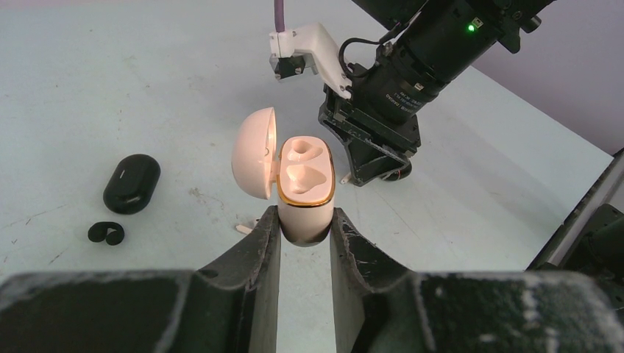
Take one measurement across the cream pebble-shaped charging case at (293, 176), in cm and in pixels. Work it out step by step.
True size ≈ 5.2 cm
Endpoints: (243, 121), (330, 218)
Size in pixels = √((330 − 243)² + (218 − 121)²) = 130 px
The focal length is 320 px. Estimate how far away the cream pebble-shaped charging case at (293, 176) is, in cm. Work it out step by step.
Depth = focal length × true size / size in pixels = 320 × 5.2 / 130 = 12.8 cm
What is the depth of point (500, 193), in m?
0.42
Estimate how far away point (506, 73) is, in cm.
63.9
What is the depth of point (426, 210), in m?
0.37
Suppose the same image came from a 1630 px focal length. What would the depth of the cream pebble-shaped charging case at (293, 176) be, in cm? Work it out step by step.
Depth = focal length × true size / size in pixels = 1630 × 5.2 / 130 = 65.2 cm
